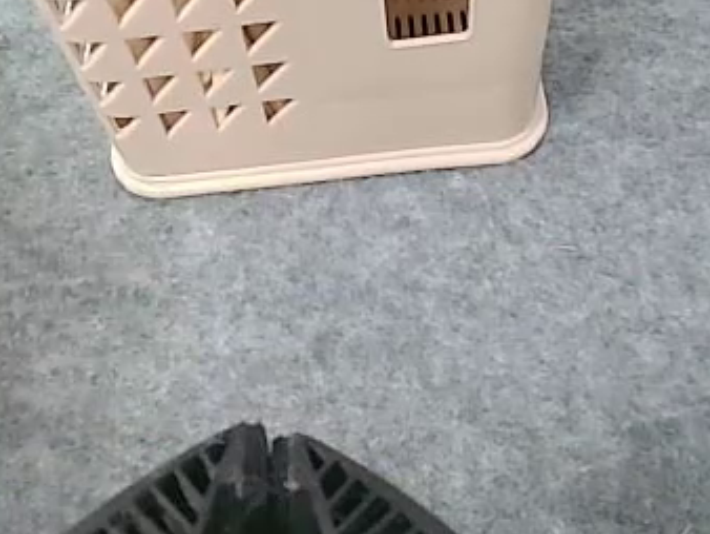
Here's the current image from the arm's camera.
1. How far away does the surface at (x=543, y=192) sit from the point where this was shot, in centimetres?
29.8 cm.
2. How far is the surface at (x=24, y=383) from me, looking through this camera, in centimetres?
28.2 cm.
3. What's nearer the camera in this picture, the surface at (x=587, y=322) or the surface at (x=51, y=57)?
The surface at (x=587, y=322).
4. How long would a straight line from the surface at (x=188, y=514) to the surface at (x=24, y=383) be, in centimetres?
18.3 cm.
